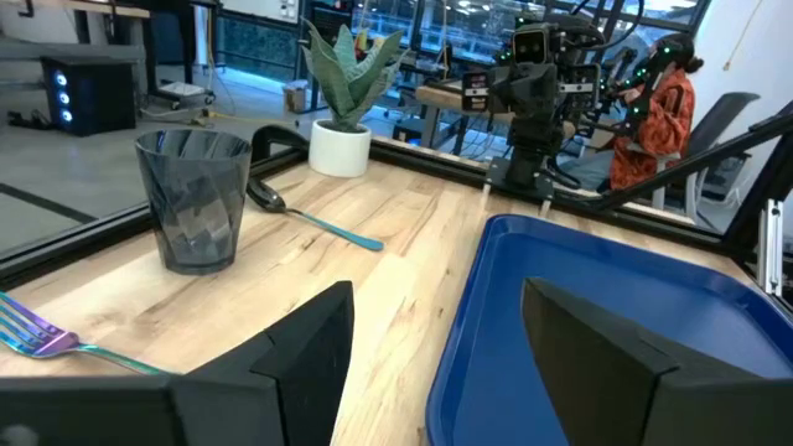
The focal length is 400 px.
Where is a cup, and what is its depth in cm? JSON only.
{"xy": [193, 161], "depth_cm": 31.6}
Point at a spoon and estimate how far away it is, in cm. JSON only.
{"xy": [263, 193], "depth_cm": 50.5}
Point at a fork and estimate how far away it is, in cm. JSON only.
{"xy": [45, 341], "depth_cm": 26.5}
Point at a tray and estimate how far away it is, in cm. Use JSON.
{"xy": [488, 404], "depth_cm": 29.0}
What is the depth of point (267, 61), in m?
4.91
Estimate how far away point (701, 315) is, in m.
0.47
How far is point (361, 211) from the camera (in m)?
0.56
